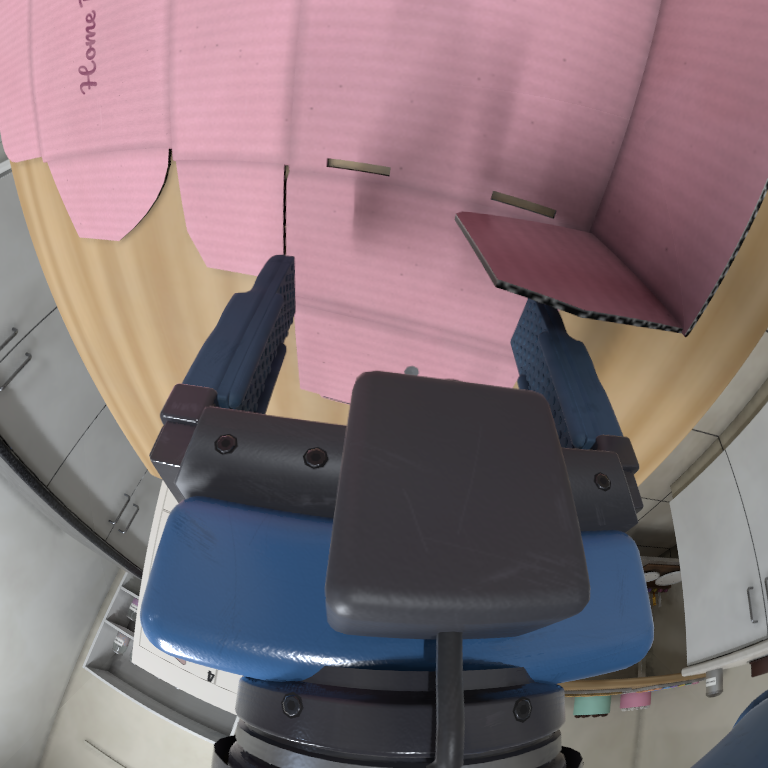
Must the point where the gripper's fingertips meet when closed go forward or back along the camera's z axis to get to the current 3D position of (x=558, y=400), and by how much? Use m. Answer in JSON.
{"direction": "back", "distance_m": 0.039}

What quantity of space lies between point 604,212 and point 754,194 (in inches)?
3.18

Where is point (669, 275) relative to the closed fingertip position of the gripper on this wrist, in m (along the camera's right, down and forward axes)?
(0.095, -0.005, -0.043)

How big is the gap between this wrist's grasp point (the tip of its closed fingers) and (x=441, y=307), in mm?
60

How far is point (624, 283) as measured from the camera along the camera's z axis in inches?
4.77

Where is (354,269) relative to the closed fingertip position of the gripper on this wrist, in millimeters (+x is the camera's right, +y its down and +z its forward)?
(-27, -29, 51)

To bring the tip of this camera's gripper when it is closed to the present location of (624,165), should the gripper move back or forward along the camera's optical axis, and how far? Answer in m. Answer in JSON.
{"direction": "back", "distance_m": 0.028}

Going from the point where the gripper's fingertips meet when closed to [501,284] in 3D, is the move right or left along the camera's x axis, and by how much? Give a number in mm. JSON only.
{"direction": "right", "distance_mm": 24}

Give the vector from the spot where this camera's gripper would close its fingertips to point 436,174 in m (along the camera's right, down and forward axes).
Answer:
(0.013, -0.063, 0.005)

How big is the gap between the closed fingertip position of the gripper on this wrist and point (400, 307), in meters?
0.063

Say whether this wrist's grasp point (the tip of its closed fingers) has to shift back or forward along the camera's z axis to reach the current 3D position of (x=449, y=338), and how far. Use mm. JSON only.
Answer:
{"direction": "forward", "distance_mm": 69}

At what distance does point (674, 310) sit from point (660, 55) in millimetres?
109

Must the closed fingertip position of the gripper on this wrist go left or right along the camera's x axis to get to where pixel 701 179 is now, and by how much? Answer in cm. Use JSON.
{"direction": "right", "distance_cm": 9.9}

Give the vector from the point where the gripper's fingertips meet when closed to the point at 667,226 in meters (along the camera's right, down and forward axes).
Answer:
(0.095, -0.024, -0.046)

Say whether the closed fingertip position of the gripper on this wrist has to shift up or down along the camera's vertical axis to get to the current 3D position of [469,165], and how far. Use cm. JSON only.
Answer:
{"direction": "up", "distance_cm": 6.5}

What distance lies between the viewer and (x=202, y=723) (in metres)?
1.270

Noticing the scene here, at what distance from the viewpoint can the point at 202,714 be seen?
4.289ft

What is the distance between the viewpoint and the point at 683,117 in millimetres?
87

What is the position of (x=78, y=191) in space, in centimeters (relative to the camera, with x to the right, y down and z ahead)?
(-22.6, -14.3, 19.6)

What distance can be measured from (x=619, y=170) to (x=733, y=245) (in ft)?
0.233
